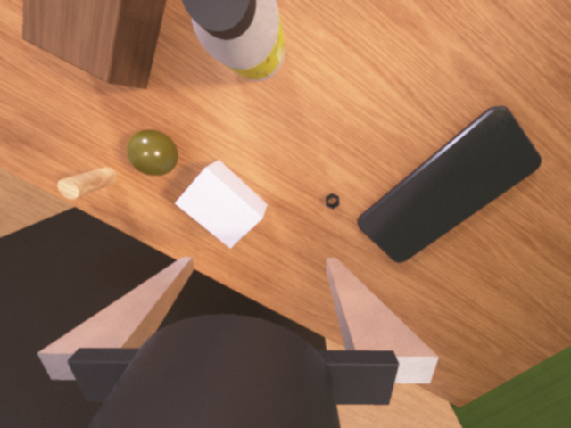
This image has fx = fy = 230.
(1) For the fingertips to meet the cylinder, what sideways, vertical and forward/back shift is required (meters)?
Solution: 0.155 m to the left, then 0.040 m up, then 0.060 m forward
(2) For the fingertips to meet the ball, what sideways, vertical and forward/back shift is required (meters)?
Solution: 0.089 m to the left, then 0.067 m up, then 0.054 m forward
(3) For the fingertips to meet the bottle, what sideways, vertical and forward/back shift is required (meters)?
Solution: 0.004 m to the left, then 0.127 m up, then 0.003 m back
